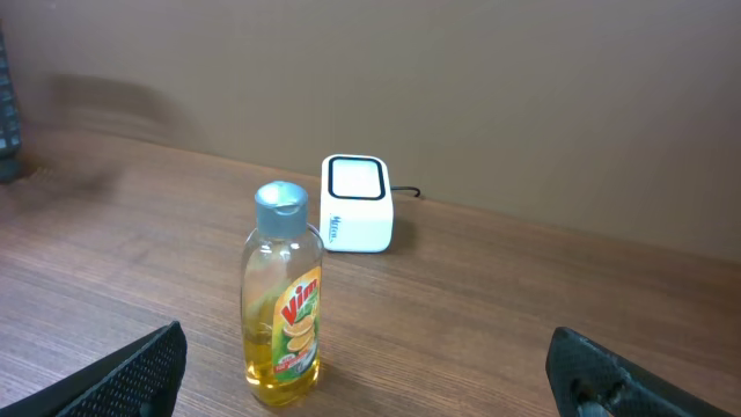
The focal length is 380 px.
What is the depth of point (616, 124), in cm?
51.2
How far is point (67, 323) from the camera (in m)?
0.326
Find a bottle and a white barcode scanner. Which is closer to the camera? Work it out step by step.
Bottle: at (284, 248), depth ≈ 22.9 cm
White barcode scanner: at (356, 224), depth ≈ 45.5 cm
Depths: 22.9 < 45.5
Closer to the camera: bottle
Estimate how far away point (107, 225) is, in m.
0.476
